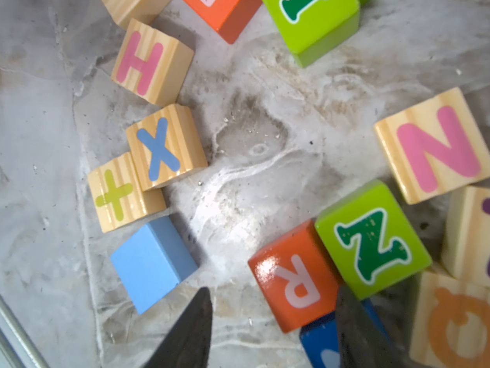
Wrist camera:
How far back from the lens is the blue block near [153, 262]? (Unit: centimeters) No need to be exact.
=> around 12 centimetres
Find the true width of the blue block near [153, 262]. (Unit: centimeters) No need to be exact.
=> around 3 centimetres
